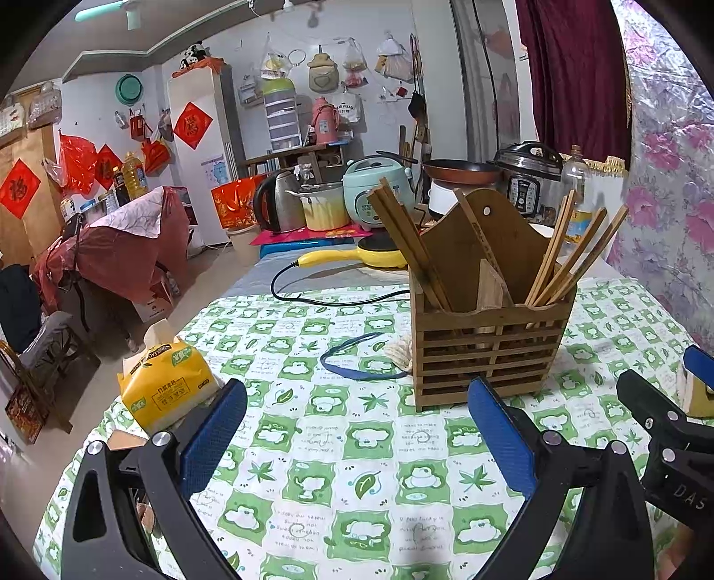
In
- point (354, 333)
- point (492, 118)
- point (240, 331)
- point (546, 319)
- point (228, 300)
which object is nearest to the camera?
point (546, 319)

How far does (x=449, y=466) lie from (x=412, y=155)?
90.71 inches

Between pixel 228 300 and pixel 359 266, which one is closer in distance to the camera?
pixel 228 300

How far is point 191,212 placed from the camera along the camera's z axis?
2.222m

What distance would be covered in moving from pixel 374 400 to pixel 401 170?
2.247ft

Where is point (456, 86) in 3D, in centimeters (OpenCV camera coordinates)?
(75.2, -167.5, 151.5)

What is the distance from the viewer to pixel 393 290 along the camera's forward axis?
488 mm

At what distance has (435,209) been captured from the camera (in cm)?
79.4

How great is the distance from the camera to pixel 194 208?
214.9 cm

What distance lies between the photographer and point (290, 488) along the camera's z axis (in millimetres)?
192

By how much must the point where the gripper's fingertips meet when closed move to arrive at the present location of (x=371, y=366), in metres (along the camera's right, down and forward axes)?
(0.016, 0.040, 0.191)

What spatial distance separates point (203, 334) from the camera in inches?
17.00

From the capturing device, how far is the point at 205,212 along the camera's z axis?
216.4 cm

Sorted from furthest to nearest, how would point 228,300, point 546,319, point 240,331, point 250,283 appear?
1. point 250,283
2. point 228,300
3. point 240,331
4. point 546,319

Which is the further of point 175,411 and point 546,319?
point 175,411

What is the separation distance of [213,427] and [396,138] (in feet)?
7.982

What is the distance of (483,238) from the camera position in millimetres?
215

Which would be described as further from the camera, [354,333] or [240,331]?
[240,331]

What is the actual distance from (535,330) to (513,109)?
2.452 m

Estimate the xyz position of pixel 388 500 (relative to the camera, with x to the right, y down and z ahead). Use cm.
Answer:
(2.4, 15.7, 17.9)

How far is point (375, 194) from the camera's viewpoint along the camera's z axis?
15.5cm

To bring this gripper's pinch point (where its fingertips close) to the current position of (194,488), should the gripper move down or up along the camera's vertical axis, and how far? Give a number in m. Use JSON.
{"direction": "down", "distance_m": 0.019}

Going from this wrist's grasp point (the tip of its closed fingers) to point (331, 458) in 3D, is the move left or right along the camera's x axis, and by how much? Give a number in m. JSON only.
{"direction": "left", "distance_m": 0.024}

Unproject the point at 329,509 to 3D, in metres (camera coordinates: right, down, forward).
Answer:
(-0.023, 0.164, 0.175)

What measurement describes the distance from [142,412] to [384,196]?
317 mm

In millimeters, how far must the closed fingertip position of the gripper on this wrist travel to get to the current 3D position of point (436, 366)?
124

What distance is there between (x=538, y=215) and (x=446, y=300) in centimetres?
74.3
